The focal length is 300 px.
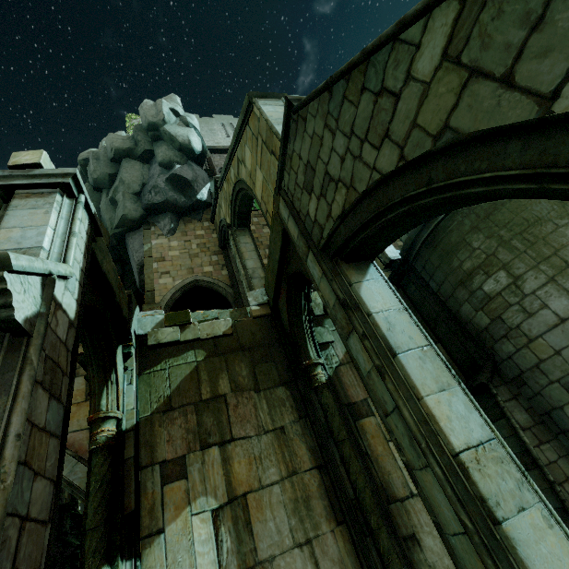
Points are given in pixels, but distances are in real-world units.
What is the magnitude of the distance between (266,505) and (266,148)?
21.9 feet

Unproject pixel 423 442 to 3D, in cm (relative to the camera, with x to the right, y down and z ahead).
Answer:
(131, 149, 275)

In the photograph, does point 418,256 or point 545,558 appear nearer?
point 545,558

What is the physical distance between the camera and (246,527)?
4.85 m

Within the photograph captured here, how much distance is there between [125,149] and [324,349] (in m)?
19.7

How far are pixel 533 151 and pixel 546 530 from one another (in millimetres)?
2835

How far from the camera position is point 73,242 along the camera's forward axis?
352 centimetres

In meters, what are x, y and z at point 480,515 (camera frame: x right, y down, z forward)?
(1.61, 1.90, 2.38)

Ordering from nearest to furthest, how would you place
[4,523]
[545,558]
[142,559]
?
[4,523], [545,558], [142,559]

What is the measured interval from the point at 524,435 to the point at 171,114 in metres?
24.1

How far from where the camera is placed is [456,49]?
194 cm

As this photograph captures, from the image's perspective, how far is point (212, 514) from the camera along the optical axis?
16.1ft

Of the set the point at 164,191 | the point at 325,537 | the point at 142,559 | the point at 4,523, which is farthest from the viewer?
the point at 164,191

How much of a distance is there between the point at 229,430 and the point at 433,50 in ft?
20.5

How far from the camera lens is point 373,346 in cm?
339

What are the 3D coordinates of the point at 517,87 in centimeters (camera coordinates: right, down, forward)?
(130, -110, 164)

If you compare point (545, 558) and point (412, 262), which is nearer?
point (545, 558)

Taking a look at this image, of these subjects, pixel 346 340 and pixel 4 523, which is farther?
pixel 346 340

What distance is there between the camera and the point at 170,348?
269 inches

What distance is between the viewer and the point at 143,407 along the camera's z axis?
5900mm

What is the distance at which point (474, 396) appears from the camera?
6714 millimetres

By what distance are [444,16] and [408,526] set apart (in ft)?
22.6

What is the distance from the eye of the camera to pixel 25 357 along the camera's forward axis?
89.6 inches
